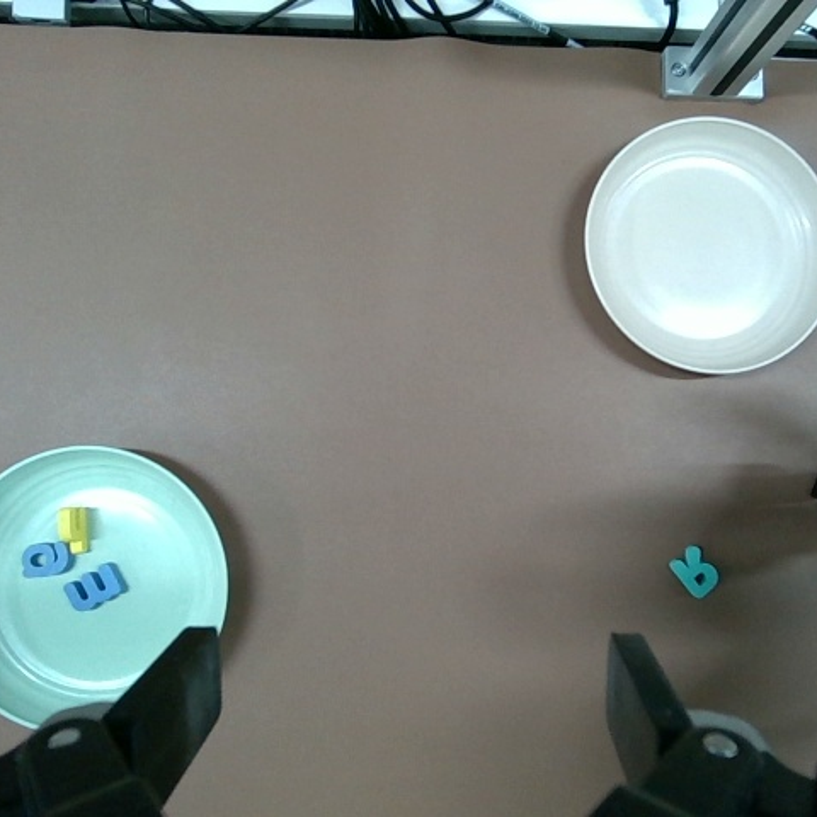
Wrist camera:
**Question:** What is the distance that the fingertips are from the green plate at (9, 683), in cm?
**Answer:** 44.4 cm.

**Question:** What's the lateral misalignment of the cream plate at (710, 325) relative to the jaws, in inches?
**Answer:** 8.2 in to the right.

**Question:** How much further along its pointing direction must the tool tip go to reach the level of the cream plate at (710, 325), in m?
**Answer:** 0.361 m.

